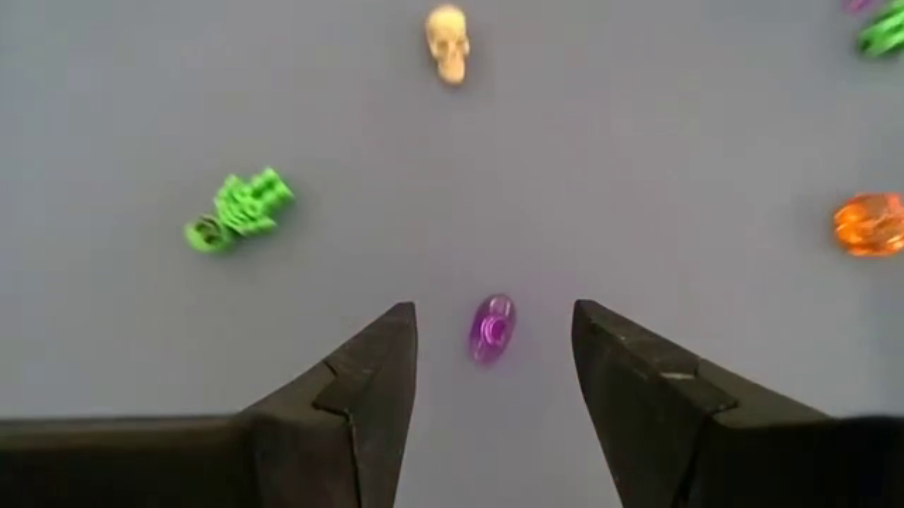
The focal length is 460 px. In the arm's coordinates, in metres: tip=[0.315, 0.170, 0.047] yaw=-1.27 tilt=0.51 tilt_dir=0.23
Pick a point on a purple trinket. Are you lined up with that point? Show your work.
Purple trinket: at (492, 328)
Where the gripper would land: (476, 328)
Error right in the image ≈ 0.005 m
Error up in the image ≈ 0.000 m
Image right, in the arm's axes = (cos(yaw), sin(yaw)) = (cos(-1.27), sin(-1.27)) = (0.296, -0.955)
Image up, in the arm's axes = (-sin(yaw), cos(yaw)) = (0.955, 0.296)
Move = error right * image right + error up * image up = 0.005 * (0.296, -0.955) + 0.000 * (0.955, 0.296) = (0.001, -0.005) m
Goal = tip + move = (0.315, 0.170) + (0.001, -0.005) = (0.316, 0.165) m
Length of the move = sqrt(0.001^2 + (-0.005)^2) = 0.005 m
Lined up (within 0.02 m)? 0.005 < 0.02, so yes
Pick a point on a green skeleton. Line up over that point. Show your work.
Green skeleton: at (235, 208)
Where the gripper would land: (476, 328)
Error right in the image ≈ -0.079 m
Error up in the image ≈ 0.039 m
Image right, in the arm's axes = (cos(yaw), sin(yaw)) = (cos(-1.27), sin(-1.27)) = (0.296, -0.955)
Image up, in the arm's axes = (-sin(yaw), cos(yaw)) = (0.955, 0.296)
Move = error right * image right + error up * image up = -0.079 * (0.296, -0.955) + 0.039 * (0.955, 0.296) = (0.014, 0.087) m
Goal = tip + move = (0.315, 0.170) + (0.014, 0.087) = (0.329, 0.257) m
Length of the move = sqrt(0.014^2 + 0.087^2) = 0.088 m
Already lined up (within 0.02 m)? 0.088 >= 0.02, so no
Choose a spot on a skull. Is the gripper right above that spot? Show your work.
Skull: at (448, 41)
Where the gripper would land: (476, 328)
Error right in the image ≈ -0.010 m
Error up in the image ≈ 0.099 m
Image right, in the arm's axes = (cos(yaw), sin(yaw)) = (cos(-1.27), sin(-1.27)) = (0.296, -0.955)
Image up, in the arm's axes = (-sin(yaw), cos(yaw)) = (0.955, 0.296)
Move = error right * image right + error up * image up = -0.010 * (0.296, -0.955) + 0.099 * (0.955, 0.296) = (0.092, 0.039) m
Goal = tip + move = (0.315, 0.170) + (0.092, 0.039) = (0.407, 0.209) m
Length of the move = sqrt(0.092^2 + 0.039^2) = 0.100 m
Lined up (within 0.02 m)? 0.100 >= 0.02, so no
